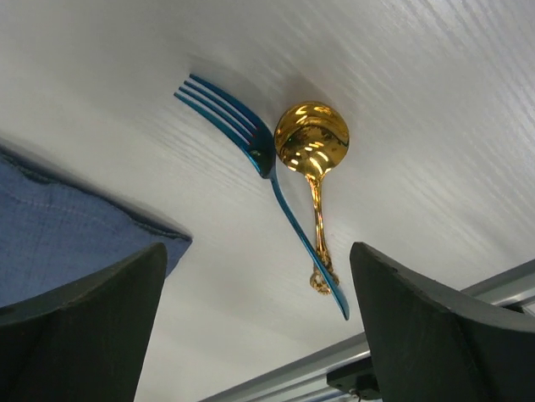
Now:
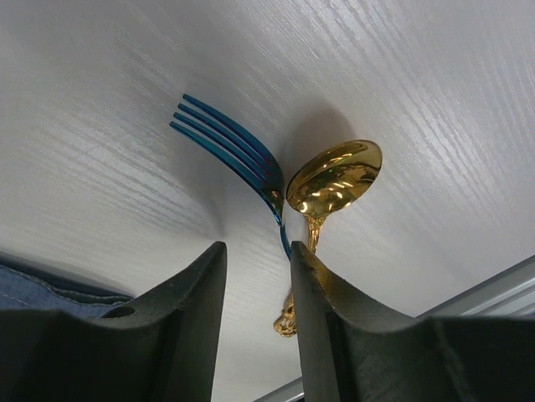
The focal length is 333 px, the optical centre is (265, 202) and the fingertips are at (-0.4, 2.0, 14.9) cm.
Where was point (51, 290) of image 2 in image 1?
[131, 221]
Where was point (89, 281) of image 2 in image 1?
[158, 219]
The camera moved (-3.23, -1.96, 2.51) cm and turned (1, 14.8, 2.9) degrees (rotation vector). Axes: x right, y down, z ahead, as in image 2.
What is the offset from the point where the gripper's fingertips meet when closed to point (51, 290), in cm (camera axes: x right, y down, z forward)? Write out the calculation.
In image 1: (131, 221)
Lens distortion: small
Without the rotation = (131, 221) rotated by (-1, -14.8, -2.9) degrees = (18, 241)
Shift in y = 241 − 290 = -49 px
Pixels from centre = 241 − 202 = 39 px
Depth = (focal length × move down − pixels from centre × move ahead) / shift = (333 × (-1.96) − 39 × 2.51) / (-49) = (-652.68 − 97.89) / (-49) = -750.57 / (-49) = 15.3 cm
Right of the camera ≈ -10.0 cm
Down from the camera ≈ 4.1 cm
From the fingertips = (right, down, depth) − fingertips = (-10.0, 4.1, 15.3) − (-0.4, 2.0, 14.9) = (-9.6, 2.1, 0.4) cm
Between the fingers? no
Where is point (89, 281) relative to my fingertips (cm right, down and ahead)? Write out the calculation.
In image 1: (158, 219)
Lens distortion: small
Without the rotation = (158, 219) rotated by (-1, -14.8, -2.9) degrees = (53, 236)
Shift in y = 236 − 281 = -45 px
Pixels from centre = 236 − 202 = 34 px
Depth = (focal length × move down − pixels from centre × move ahead) / shift = (333 × (-1.96) − 34 × 2.51) / (-45) = (-652.68 − 85.34) / (-45) = -738.02 / (-45) = 16.4 cm
Right of the camera = (x − centre x) × depth / focal length = (89 − 265) × 16.4 / 333 = -8.7 cm
Down from the camera = (y − centre y) × depth / focal length = (281 − 202) × 16.4 / 333 = 3.9 cm
From the fingertips = (right, down, depth) − fingertips = (-8.7, 3.9, 16.4) − (-0.4, 2.0, 14.9) = (-8.3, 1.9, 1.5) cm
Between the fingers? no
